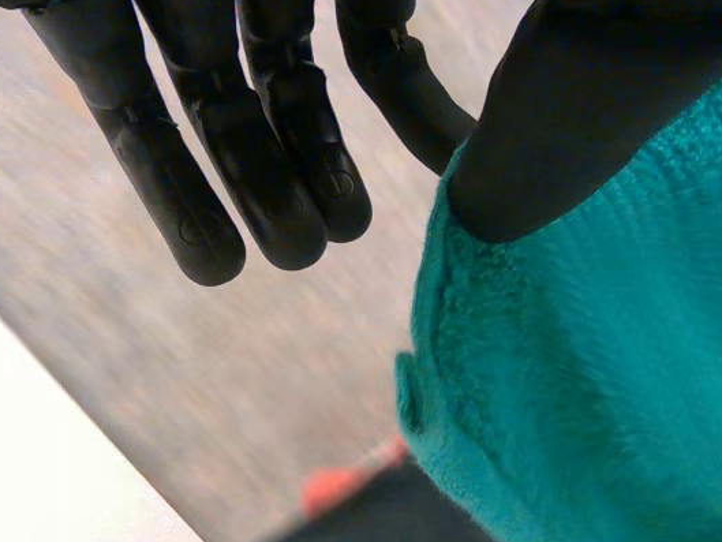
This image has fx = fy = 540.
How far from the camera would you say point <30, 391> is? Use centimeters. 57.5 centimeters
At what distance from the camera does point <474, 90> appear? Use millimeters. 708 millimeters
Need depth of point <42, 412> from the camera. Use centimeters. 57.0 centimeters
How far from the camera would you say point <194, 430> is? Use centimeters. 66.5 centimeters
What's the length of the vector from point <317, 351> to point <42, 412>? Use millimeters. 316 millimeters
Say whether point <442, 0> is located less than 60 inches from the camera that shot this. Yep
